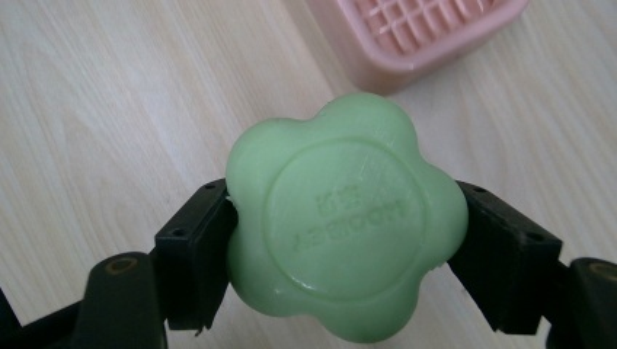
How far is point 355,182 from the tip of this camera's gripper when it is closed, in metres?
0.05

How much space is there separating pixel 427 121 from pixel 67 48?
0.621ft

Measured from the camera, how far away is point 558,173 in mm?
172

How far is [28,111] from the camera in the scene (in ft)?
0.52

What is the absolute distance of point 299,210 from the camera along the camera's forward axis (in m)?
0.07

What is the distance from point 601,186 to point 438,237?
0.553 ft

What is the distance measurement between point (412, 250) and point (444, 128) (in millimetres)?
120

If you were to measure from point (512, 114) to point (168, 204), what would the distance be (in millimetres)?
190

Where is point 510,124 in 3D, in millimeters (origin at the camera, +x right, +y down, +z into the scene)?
(109, -27, 170)

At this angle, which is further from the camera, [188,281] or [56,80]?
[56,80]

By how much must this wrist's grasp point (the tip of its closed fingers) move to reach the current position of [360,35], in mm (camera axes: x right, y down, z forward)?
(13, -65, 20)

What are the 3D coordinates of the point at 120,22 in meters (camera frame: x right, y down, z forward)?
(-0.096, -0.078, 0.161)

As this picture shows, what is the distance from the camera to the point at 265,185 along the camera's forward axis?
6.9cm

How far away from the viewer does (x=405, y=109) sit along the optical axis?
16.7 cm

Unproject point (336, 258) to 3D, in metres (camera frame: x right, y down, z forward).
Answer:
(0.006, 0.018, 0.067)

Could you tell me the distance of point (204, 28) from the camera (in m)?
0.16

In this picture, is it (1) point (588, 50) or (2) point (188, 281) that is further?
(1) point (588, 50)

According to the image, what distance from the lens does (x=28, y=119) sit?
16.0 cm

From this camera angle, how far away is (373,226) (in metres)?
0.07

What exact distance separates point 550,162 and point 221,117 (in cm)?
17.9

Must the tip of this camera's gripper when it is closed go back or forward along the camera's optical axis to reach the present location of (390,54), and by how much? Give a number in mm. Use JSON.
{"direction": "forward", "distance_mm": 22}

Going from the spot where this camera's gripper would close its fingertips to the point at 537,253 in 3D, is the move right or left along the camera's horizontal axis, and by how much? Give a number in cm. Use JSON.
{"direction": "right", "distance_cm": 3.8}

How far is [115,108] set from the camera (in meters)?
0.16

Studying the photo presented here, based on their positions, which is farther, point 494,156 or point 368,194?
point 494,156

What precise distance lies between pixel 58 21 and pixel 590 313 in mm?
228
